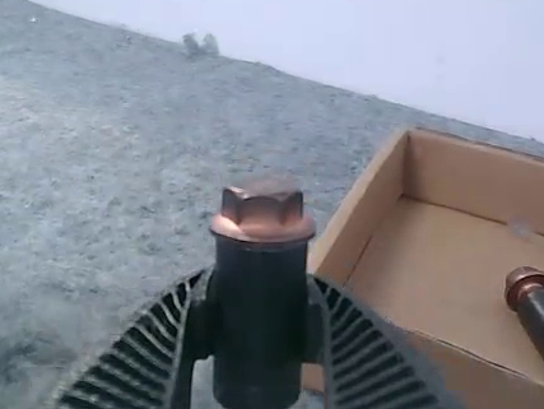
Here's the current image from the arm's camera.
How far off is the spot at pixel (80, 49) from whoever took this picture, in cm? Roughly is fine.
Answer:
About 49 cm
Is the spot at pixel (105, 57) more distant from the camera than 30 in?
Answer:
No
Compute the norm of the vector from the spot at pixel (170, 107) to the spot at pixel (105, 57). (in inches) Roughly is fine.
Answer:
About 4 in
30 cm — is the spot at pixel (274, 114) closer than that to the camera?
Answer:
No
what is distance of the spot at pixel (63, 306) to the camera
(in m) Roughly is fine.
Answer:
About 0.23 m
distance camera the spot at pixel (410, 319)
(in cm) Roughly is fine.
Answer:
About 24 cm
